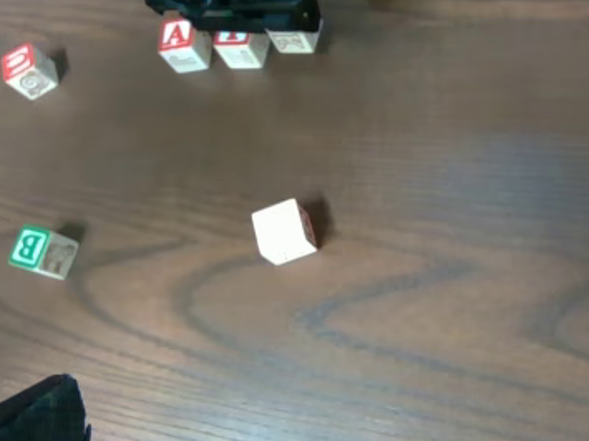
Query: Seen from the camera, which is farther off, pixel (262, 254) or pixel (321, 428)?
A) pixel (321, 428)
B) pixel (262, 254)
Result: B) pixel (262, 254)
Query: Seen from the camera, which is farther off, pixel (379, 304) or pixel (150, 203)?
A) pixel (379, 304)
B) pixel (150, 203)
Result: B) pixel (150, 203)
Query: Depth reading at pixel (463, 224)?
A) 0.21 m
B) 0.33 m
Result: B) 0.33 m
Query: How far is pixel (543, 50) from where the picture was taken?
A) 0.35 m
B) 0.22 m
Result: A) 0.35 m
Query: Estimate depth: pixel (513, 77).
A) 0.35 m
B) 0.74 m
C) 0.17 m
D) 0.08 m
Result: A) 0.35 m
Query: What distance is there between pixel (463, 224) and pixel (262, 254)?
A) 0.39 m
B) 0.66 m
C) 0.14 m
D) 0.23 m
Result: C) 0.14 m
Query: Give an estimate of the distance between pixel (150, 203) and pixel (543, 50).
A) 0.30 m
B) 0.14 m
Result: A) 0.30 m
